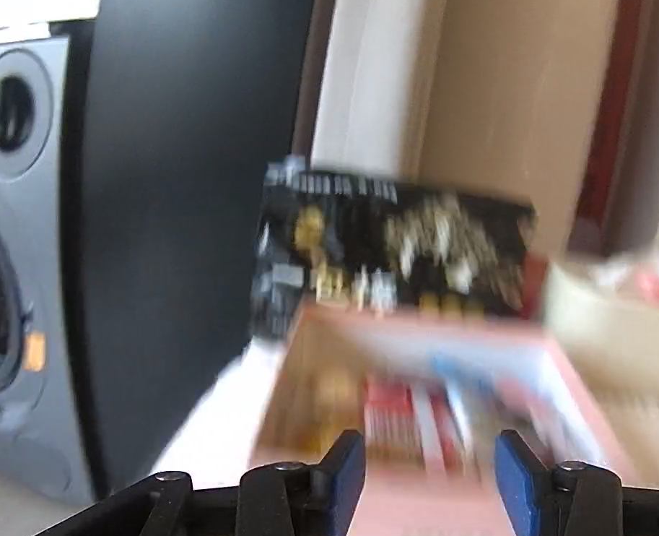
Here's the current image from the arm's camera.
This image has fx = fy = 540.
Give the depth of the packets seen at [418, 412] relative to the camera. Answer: Roughly 30.5 cm
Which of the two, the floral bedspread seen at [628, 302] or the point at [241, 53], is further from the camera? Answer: Not in the image
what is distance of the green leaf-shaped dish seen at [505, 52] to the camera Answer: Can't see any green leaf-shaped dish
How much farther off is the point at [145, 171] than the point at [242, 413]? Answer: Roughly 28.8 cm
